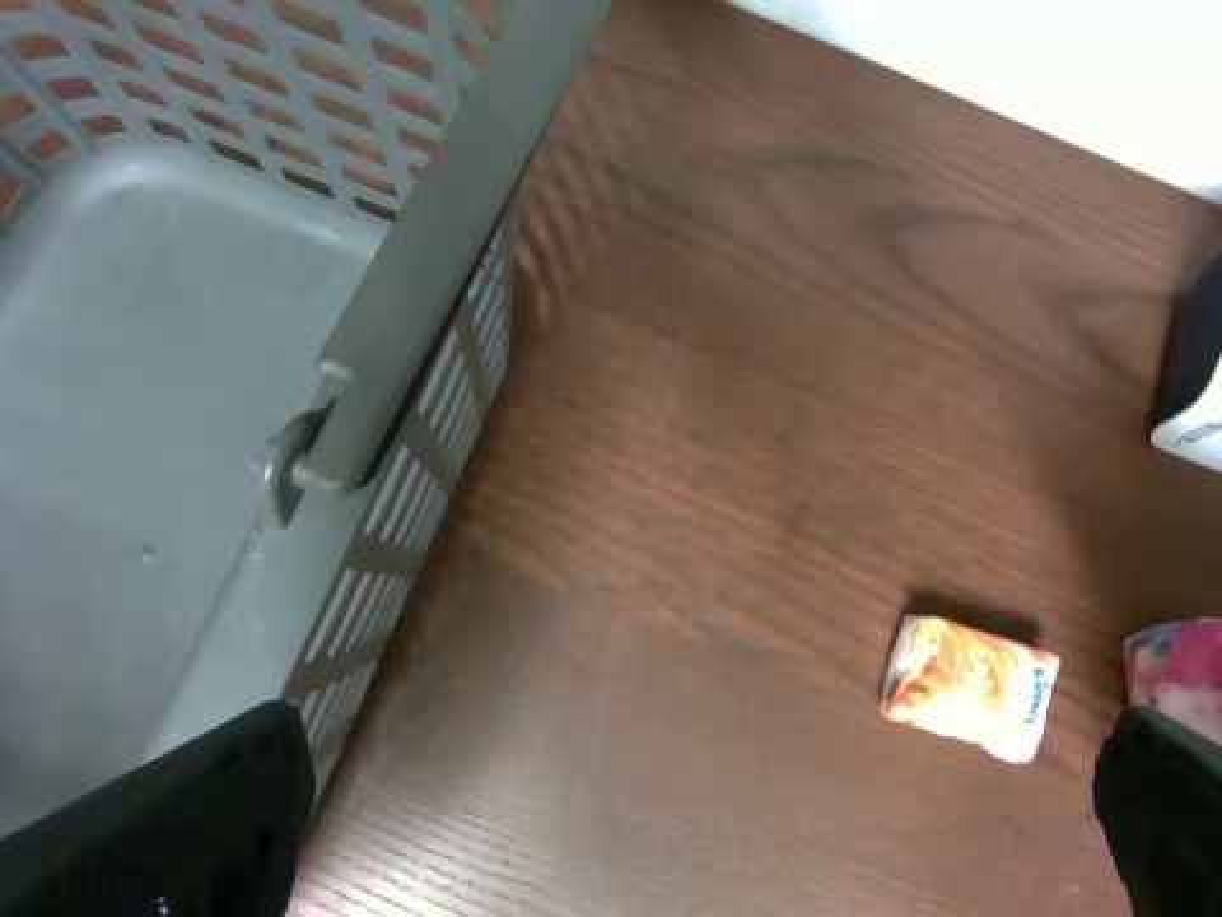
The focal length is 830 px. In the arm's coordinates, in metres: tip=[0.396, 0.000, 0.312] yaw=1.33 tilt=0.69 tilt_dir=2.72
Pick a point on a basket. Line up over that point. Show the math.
Basket: pixel (197, 179)
Where the gripper would land: (598, 672)
Offset right in the picture ≈ -0.202 m
Offset up in the picture ≈ 0.231 m
Picture right, in the arm's axes = (cos(yaw), sin(yaw)) = (cos(1.33), sin(1.33)) = (0.238, 0.971)
Picture up, in the arm's axes = (-sin(yaw), cos(yaw)) = (-0.971, 0.238)
Move = offset right · picture right + offset up · picture up = -0.202 · (0.238, 0.971) + 0.231 · (-0.971, 0.238) = (-0.272, -0.141) m
New position = tip + move = (0.396, 0.000) + (-0.272, -0.141) = (0.124, -0.141) m
Distance to move = √((-0.272)² + (-0.141)²) = 0.306 m
Lined up already (within 0.02 m)? 0.306 ≥ 0.02, so no
